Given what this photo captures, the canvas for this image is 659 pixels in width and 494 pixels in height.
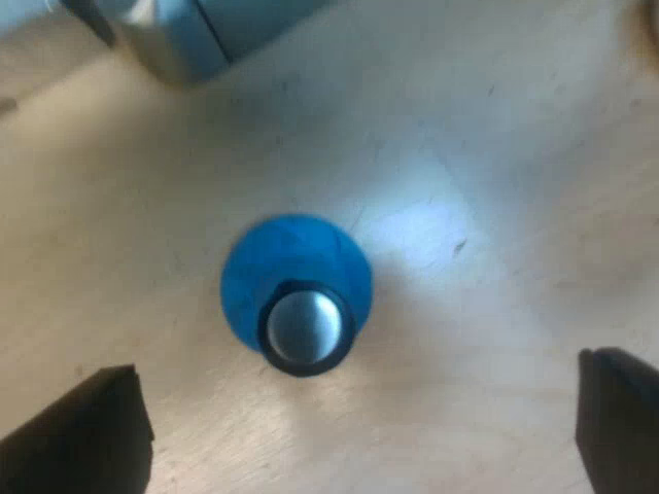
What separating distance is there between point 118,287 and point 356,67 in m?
0.118

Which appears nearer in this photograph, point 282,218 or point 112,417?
point 112,417

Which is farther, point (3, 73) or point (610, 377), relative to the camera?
point (3, 73)

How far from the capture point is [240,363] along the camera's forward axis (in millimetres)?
229

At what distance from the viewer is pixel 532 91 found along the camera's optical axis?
23.8 centimetres

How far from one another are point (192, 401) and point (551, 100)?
0.175 metres

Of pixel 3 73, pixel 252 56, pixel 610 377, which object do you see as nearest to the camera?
pixel 610 377

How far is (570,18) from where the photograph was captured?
0.239 m

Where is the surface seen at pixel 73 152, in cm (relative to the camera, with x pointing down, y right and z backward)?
(-3.9, -9.4, -22.3)

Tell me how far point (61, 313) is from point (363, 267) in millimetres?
109

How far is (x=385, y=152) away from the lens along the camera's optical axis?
233mm

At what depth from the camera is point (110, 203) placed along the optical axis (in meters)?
0.225

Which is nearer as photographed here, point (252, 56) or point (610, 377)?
point (610, 377)

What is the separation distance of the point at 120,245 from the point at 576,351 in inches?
6.85

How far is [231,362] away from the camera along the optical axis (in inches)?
9.01

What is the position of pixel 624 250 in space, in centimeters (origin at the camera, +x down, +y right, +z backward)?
(-0.5, 11.0, -24.1)

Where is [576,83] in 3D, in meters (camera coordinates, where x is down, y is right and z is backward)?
(-0.068, 0.090, -0.239)

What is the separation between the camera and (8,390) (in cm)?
22.2

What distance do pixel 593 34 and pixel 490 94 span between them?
4.6 cm

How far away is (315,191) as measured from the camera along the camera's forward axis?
0.231m

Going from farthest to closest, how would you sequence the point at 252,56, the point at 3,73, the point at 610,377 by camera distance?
1. the point at 252,56
2. the point at 3,73
3. the point at 610,377

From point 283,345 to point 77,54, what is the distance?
0.123 metres

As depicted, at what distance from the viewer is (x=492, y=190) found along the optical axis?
0.776 ft
